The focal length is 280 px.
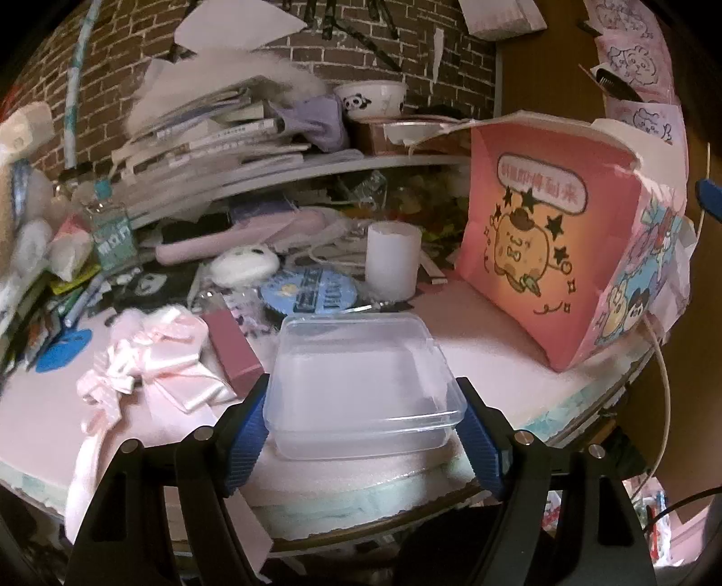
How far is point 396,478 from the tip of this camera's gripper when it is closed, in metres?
0.050

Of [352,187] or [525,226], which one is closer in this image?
[525,226]

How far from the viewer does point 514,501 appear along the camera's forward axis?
0.048 meters

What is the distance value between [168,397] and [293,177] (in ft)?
0.882

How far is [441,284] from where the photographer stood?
233 mm

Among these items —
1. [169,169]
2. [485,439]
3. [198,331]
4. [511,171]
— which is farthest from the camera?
[169,169]

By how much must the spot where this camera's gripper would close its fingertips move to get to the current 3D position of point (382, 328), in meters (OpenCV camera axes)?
(0.012, -0.024, 0.017)

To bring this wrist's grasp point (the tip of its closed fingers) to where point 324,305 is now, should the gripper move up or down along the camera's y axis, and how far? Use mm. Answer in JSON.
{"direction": "up", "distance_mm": 36}

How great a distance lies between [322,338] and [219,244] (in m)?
0.185

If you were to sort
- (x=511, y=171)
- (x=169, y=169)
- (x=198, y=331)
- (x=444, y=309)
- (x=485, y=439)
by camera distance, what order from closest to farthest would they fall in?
1. (x=485, y=439)
2. (x=198, y=331)
3. (x=511, y=171)
4. (x=444, y=309)
5. (x=169, y=169)

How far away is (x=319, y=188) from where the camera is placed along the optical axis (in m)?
0.378

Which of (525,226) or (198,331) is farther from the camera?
(525,226)

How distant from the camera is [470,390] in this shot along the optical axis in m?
0.100

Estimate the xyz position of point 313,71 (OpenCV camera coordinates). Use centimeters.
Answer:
(-11.0, -55.1, 46.6)

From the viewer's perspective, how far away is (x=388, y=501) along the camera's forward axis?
0.090 metres

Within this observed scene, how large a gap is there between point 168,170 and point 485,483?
40.3 centimetres

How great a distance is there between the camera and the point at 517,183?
5.89 inches

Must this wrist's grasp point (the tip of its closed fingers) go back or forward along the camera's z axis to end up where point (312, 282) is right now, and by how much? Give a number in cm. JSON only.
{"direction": "forward", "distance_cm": 6.2}

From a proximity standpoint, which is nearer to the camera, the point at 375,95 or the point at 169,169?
the point at 169,169

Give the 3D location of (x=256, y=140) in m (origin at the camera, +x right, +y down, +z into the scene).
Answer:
(-0.138, -0.220, 0.299)

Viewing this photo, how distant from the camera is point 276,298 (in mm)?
175

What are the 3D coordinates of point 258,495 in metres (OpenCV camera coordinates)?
(-0.041, 0.075, 0.088)

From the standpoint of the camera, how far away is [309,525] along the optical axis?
0.080 metres

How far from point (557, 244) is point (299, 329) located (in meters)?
0.158

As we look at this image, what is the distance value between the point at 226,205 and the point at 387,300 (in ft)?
0.857

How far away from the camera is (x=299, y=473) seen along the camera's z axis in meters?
0.099

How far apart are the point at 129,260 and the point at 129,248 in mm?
14
